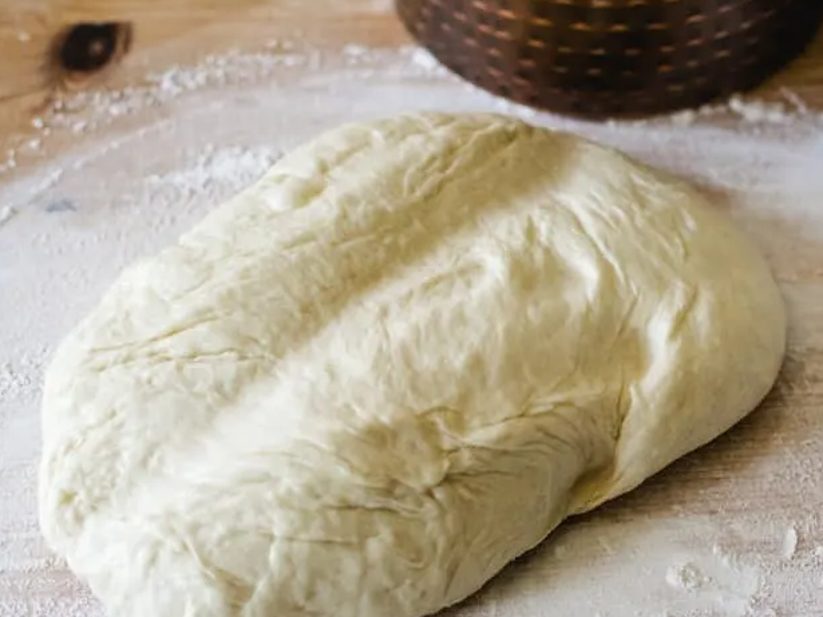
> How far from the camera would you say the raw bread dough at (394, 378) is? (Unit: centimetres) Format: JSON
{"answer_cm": 70.3}
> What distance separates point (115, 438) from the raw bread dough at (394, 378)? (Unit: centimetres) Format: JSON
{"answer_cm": 8.5}
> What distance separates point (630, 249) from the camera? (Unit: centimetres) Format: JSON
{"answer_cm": 74.1}
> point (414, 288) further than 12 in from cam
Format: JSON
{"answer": true}
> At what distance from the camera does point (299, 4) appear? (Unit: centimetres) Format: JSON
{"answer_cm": 88.0}
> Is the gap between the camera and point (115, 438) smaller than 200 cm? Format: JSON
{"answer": true}
